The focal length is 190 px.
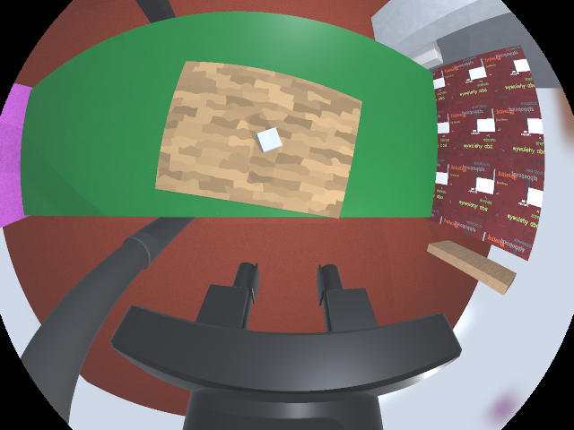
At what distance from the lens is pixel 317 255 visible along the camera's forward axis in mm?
1295

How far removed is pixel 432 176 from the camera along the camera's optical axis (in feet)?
1.596

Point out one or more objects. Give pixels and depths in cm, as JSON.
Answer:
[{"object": "cube", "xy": [268, 140], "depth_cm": 33.6}]

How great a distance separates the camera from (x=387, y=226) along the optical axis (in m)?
1.365

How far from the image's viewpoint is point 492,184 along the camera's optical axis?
11.02 inches

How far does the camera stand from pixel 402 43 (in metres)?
0.739

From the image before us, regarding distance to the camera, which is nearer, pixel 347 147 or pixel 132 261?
pixel 132 261

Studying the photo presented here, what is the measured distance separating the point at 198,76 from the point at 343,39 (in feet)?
1.250

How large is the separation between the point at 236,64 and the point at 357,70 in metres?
0.300

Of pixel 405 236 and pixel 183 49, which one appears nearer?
pixel 183 49

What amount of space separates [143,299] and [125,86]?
1525mm

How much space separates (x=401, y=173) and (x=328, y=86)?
0.999ft

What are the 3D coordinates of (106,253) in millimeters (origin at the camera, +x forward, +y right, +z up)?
(969, -1409, -304)

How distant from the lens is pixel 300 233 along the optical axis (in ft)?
4.025

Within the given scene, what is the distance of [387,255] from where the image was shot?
4.736 ft

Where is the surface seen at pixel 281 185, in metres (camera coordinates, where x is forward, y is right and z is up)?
(0.401, -0.012, 0.062)

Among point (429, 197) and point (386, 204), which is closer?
point (386, 204)

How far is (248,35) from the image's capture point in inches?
11.61
